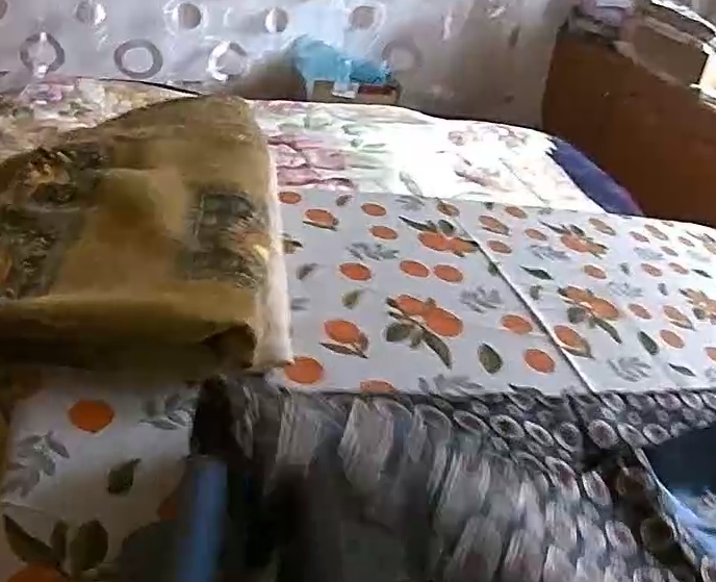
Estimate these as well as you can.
z offset the surface at (512,230) from the surface at (380,339) = 15 cm
far object the surface at (16,61) vs the surface at (0,149) = The surface at (16,61)
the surface at (86,104) minus the surface at (101,306) depth = 94 cm
depth to the surface at (102,129) = 43 cm
